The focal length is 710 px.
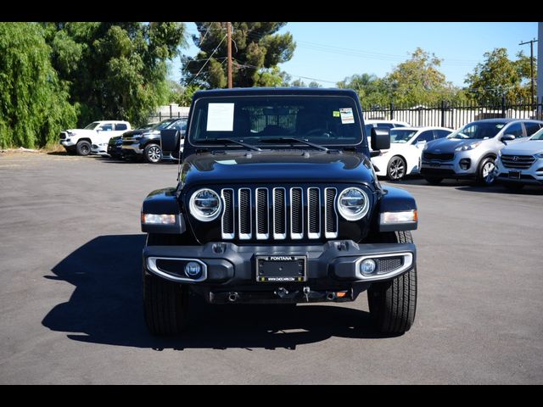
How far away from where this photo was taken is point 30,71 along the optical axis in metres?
34.1

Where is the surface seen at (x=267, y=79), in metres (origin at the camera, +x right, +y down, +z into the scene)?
(-0.34, -11.05, 63.38)

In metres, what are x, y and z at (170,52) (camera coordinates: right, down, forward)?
(-5.92, -8.92, 42.00)

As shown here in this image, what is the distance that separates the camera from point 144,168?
978 inches

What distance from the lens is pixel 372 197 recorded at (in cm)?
504

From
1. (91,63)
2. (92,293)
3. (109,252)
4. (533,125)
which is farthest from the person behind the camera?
(91,63)

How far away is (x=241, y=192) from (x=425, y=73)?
7606cm

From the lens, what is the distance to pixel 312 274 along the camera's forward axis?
15.4ft

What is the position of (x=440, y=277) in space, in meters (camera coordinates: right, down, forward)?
(1.73, 0.76, 7.30)

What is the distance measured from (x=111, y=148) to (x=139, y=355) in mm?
26685

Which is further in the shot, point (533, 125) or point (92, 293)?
point (533, 125)

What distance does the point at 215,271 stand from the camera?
463 centimetres

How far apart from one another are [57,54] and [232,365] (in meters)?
38.8

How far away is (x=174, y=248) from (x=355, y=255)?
121cm

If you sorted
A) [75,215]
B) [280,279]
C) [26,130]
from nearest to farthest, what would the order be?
[280,279]
[75,215]
[26,130]

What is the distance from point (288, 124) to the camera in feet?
21.0

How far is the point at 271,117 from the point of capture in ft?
21.1

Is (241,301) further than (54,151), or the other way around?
(54,151)

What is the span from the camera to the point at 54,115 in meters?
36.4

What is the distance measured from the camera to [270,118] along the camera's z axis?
6.41m

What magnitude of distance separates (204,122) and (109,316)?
1.92 metres

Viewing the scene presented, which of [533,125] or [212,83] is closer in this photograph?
[533,125]

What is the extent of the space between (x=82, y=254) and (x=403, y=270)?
5.06m
